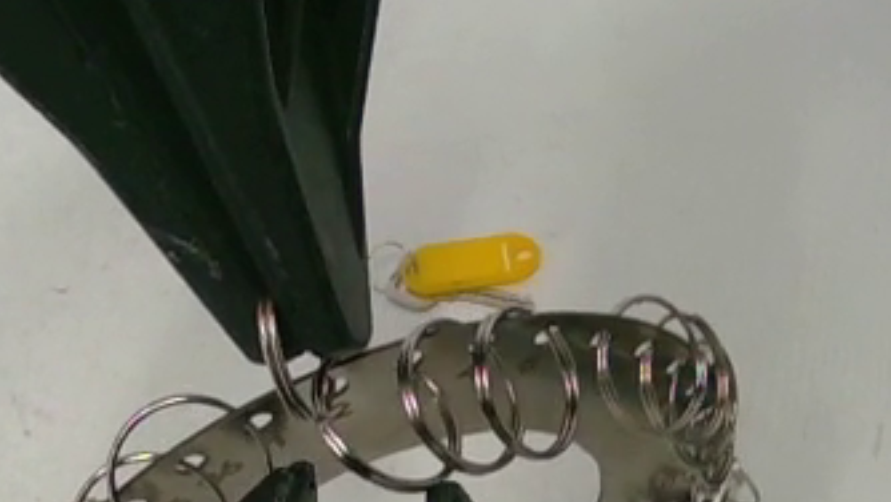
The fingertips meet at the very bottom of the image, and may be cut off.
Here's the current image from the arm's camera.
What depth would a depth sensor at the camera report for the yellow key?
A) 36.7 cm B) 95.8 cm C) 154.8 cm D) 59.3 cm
A
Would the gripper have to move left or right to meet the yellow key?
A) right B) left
A
